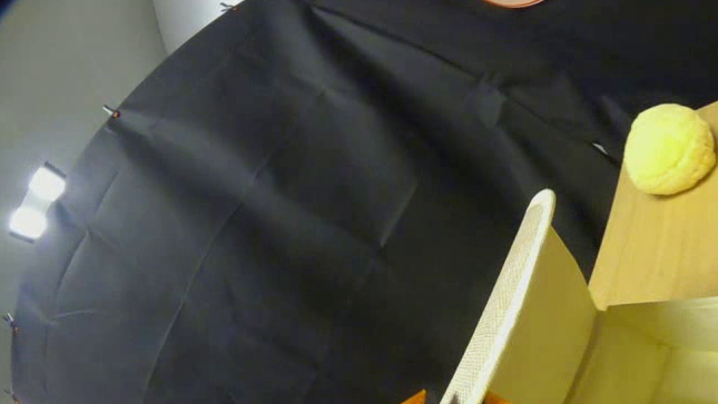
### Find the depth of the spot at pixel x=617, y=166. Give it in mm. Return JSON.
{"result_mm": 917}

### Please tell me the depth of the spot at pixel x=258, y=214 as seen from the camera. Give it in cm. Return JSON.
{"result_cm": 89.3}

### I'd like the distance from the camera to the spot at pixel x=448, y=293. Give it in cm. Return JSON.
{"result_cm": 87.5}

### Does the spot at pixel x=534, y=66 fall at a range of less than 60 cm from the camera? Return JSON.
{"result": false}

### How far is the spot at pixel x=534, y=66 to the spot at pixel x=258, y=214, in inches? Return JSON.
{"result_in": 33.8}

